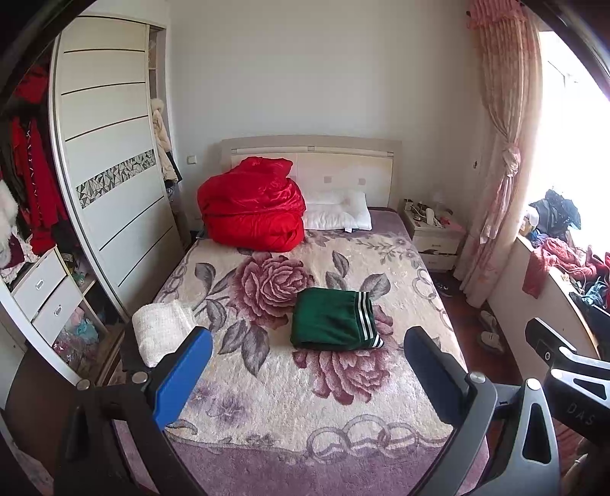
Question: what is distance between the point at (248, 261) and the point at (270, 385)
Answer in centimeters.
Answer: 76.7

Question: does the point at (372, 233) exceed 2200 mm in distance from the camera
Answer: No.

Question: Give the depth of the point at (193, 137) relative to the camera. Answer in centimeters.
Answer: 170.8

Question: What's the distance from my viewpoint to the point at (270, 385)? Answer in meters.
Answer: 0.745

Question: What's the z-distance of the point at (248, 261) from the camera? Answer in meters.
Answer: 1.333

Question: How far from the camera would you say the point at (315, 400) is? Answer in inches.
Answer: 27.5

